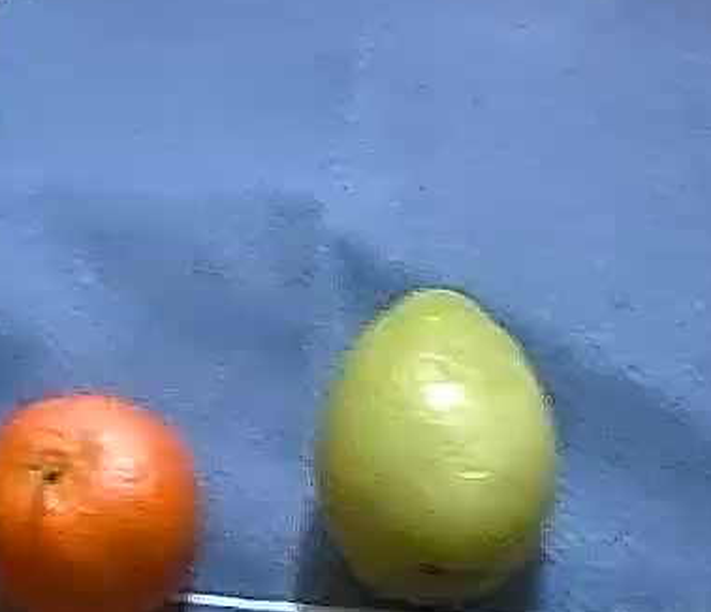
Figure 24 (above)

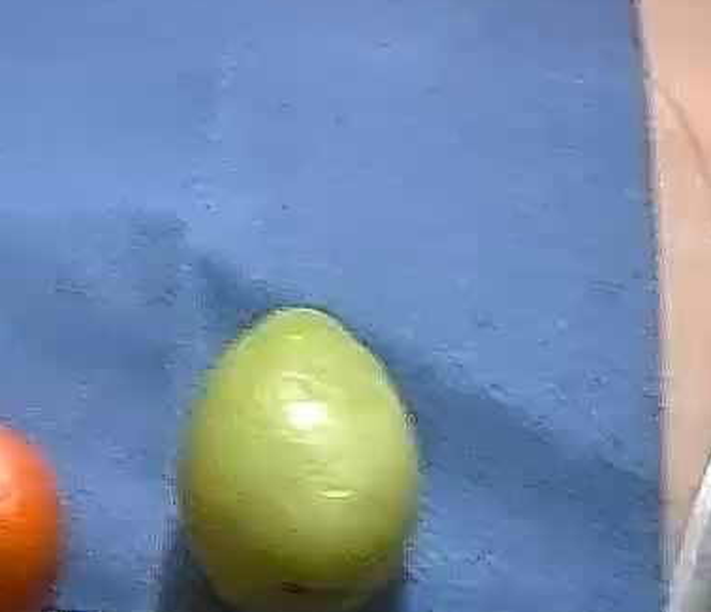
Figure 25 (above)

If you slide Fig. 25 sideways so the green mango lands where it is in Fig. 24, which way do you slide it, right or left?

right

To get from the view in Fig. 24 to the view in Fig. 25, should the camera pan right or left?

right

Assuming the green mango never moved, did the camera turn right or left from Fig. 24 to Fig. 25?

right

